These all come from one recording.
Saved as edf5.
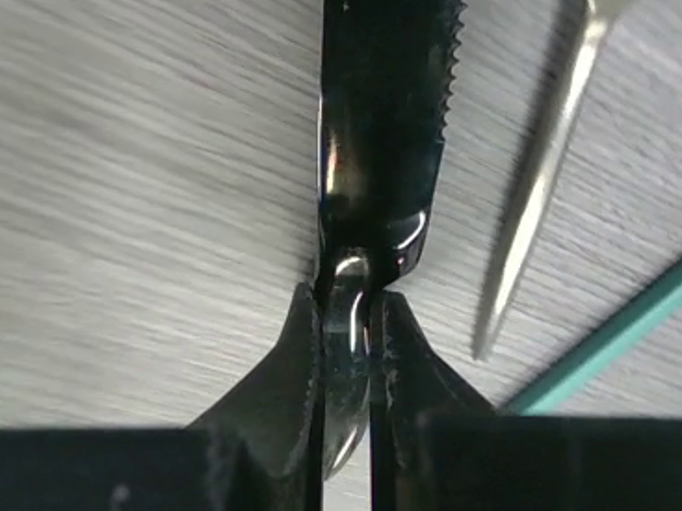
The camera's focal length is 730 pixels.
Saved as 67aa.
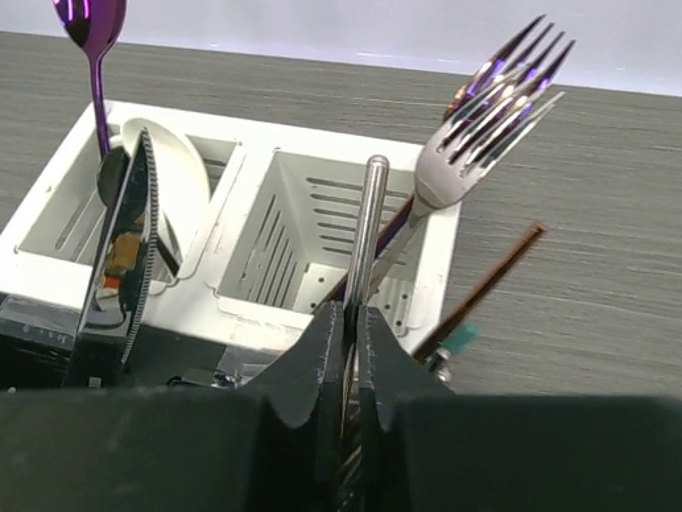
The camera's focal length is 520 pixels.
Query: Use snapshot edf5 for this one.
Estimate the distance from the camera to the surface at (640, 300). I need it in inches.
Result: The camera is separated from the surface at (640, 300) by 6.1 in.
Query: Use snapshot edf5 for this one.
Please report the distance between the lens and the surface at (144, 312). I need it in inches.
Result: Along the camera's viewing axis, the surface at (144, 312) is 6.3 in out.
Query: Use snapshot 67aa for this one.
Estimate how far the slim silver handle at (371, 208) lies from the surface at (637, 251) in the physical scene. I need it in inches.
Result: The surface at (637, 251) and the slim silver handle at (371, 208) sit about 10.9 in from each other.
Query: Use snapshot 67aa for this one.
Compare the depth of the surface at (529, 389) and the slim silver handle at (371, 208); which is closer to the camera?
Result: Checking the surface at (529, 389) against the slim silver handle at (371, 208), the one with less depth is the slim silver handle at (371, 208).
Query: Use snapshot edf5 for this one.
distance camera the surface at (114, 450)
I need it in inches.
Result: The depth of the surface at (114, 450) is 1.3 in.
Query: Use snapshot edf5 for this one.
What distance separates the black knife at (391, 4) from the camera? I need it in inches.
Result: The black knife at (391, 4) appears at a camera distance of 3.8 in.
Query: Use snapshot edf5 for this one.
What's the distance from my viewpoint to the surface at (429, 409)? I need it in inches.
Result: From where the picture was taken, the surface at (429, 409) is about 3.4 in away.
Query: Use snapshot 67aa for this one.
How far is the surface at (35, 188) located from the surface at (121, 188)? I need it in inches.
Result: In the real scene, the surface at (35, 188) and the surface at (121, 188) are separated by 4.5 in, point to point.
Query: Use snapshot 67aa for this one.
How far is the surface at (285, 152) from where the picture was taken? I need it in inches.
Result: Along the camera's viewing axis, the surface at (285, 152) is 9.2 in out.
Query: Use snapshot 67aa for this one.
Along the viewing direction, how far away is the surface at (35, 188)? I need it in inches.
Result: The range from the camera to the surface at (35, 188) is 9.2 in.
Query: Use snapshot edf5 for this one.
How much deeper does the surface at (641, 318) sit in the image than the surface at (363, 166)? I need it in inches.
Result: Depth-wise, the surface at (641, 318) exceeds the surface at (363, 166) by 1.6 in.
